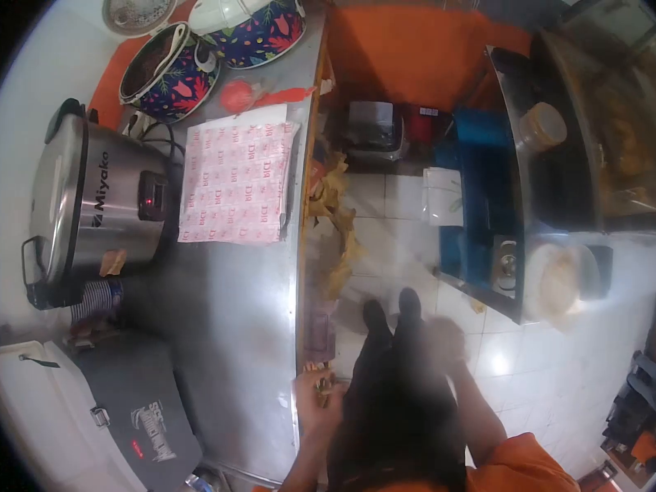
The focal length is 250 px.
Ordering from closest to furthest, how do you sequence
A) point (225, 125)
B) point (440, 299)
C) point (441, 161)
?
point (225, 125) < point (441, 161) < point (440, 299)

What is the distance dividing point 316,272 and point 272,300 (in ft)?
1.826

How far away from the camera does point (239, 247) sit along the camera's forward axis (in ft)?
1.647

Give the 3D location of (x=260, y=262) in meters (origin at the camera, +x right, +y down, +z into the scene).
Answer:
(-0.137, 0.033, 0.498)

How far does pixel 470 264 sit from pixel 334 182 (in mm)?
631

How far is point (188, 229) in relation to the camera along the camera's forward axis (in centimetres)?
53.4

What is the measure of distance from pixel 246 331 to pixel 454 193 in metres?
0.976

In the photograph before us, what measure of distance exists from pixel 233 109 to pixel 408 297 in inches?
43.37

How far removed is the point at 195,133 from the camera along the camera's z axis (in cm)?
52.8

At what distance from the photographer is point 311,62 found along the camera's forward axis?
0.498 metres

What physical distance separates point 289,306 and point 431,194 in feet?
2.882

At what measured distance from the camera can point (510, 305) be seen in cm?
41.8

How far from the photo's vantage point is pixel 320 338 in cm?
90.2

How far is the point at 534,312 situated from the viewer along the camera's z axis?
0.371 metres

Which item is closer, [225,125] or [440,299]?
[225,125]

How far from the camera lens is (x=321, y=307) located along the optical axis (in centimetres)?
92.1

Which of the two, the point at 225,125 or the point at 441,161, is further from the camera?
the point at 441,161

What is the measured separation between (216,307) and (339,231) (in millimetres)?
624

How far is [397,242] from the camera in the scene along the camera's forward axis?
1.229 metres

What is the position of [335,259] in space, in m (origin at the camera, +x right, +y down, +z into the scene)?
(0.033, 0.056, 1.047)

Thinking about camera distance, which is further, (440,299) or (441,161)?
(440,299)

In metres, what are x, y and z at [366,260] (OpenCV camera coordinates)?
(0.193, 0.074, 1.267)

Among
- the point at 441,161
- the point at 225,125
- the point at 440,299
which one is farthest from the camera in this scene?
the point at 440,299
